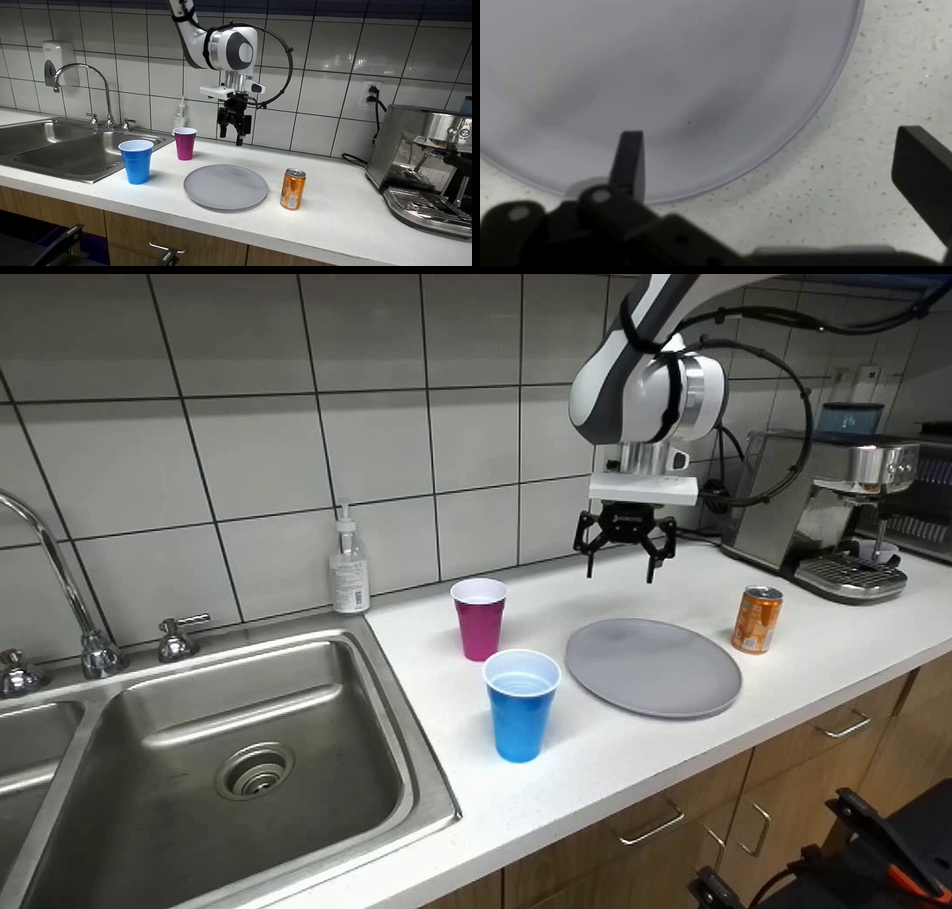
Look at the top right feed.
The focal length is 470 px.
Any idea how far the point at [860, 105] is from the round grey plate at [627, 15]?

~0.151 m

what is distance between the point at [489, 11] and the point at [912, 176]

Somewhere around 0.226 m.

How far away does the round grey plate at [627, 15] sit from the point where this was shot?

Looks like 0.259 m.

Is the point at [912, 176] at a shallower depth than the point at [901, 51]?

Yep.

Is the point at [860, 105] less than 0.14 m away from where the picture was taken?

Nope.

